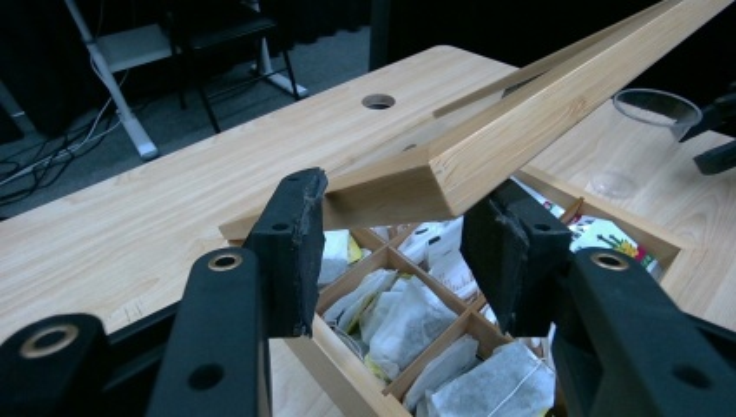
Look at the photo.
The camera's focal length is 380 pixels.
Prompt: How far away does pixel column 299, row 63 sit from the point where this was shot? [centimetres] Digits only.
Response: 232.1

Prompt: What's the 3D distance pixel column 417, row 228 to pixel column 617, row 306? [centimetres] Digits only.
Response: 20.2

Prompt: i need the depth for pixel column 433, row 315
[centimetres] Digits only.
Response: 22.4

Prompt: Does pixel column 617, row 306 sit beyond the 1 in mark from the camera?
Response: yep

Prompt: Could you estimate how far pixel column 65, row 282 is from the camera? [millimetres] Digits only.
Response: 327

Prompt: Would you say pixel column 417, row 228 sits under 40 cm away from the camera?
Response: yep

